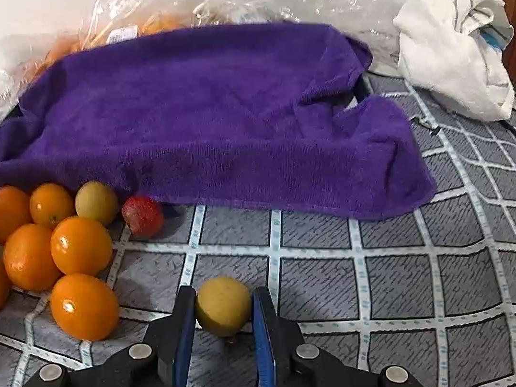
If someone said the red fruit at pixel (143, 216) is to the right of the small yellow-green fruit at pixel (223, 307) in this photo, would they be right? no
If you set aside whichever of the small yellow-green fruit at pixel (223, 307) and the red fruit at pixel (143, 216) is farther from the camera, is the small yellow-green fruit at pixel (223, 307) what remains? yes
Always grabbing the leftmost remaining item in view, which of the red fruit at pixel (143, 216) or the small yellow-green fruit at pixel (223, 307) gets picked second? the small yellow-green fruit
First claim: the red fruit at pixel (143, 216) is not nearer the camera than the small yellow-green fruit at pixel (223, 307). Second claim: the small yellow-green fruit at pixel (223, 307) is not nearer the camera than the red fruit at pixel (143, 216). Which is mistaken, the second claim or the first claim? the second claim
